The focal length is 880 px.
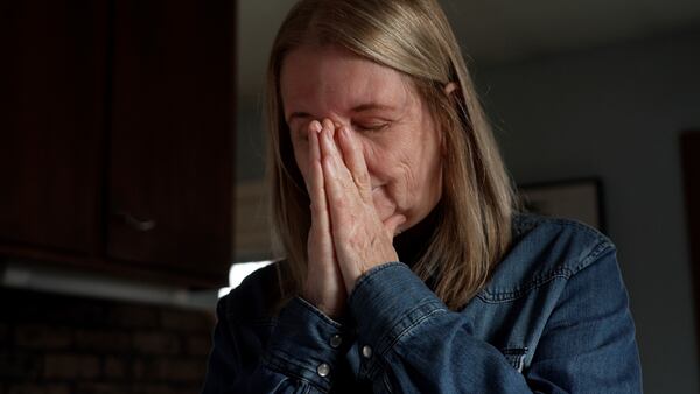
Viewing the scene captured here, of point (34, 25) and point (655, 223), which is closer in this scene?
point (34, 25)

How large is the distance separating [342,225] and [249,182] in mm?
3064

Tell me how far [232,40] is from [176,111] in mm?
325

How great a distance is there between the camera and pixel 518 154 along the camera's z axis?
3.44 m

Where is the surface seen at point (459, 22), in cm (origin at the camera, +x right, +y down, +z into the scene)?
(38, -61, 308)

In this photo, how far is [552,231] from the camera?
891 millimetres

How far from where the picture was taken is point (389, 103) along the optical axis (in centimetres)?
87

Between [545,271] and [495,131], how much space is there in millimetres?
2725

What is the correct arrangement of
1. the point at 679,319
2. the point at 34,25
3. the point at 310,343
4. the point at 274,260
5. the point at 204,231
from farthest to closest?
1. the point at 679,319
2. the point at 204,231
3. the point at 34,25
4. the point at 274,260
5. the point at 310,343

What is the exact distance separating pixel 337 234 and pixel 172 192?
44.0 inches

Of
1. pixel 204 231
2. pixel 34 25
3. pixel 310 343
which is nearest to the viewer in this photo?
pixel 310 343

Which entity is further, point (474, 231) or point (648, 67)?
point (648, 67)

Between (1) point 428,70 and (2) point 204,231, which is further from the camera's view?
(2) point 204,231

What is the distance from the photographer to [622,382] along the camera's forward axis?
2.55 ft

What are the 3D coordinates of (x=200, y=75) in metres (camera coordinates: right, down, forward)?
(-0.35, -0.28, 2.03)

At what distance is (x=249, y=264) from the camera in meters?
3.84

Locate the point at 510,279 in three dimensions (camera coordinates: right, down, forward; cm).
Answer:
(16, 8, 87)

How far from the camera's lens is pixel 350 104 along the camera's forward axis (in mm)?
864

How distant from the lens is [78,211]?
5.39 ft

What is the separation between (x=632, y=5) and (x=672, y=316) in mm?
1075

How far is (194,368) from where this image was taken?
7.93 feet

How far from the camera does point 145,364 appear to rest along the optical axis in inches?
87.0

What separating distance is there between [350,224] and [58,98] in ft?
3.24
